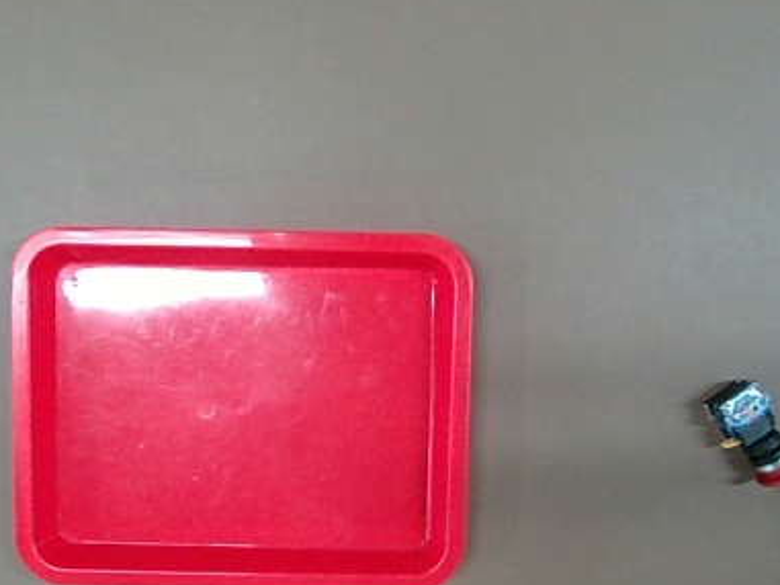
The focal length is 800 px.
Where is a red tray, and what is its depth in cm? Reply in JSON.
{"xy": [242, 401], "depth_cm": 60.7}
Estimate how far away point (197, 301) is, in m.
0.60
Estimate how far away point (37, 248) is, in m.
0.56
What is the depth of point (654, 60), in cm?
59.2
